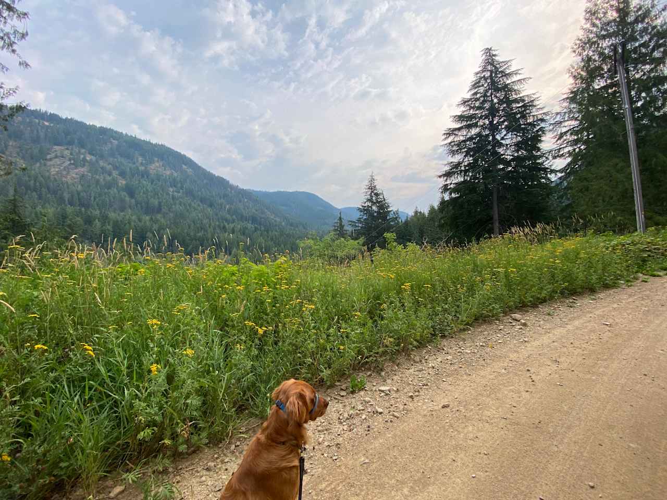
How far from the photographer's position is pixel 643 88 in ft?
49.8

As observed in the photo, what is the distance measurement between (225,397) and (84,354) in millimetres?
1268

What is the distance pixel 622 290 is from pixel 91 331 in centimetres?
893

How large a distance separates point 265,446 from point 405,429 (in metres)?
1.30

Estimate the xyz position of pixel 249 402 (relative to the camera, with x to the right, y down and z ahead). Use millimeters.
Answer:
(-800, 1455, 2734)

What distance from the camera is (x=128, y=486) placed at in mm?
1983

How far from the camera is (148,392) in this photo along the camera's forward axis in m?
2.24

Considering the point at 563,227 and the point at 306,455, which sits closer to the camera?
the point at 306,455

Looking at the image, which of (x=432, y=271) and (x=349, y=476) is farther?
(x=432, y=271)

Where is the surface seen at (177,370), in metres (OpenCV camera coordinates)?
(-1.28, 0.99, 2.37)

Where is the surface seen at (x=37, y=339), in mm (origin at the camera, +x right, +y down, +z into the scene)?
(-2533, 770, 2463)

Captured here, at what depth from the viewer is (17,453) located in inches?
76.4

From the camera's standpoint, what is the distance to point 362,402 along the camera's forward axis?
287 centimetres

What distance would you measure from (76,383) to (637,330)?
656 cm

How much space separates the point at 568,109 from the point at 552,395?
71.5 ft

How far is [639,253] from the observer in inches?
315

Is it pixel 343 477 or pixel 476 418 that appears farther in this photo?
pixel 476 418

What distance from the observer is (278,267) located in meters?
5.13

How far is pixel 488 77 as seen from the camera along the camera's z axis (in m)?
19.5

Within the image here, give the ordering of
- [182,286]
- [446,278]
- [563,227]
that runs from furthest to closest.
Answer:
[563,227] > [446,278] > [182,286]

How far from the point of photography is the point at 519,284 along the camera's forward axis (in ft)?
18.1

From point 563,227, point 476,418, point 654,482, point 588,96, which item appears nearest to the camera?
point 654,482

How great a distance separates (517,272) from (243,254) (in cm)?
555
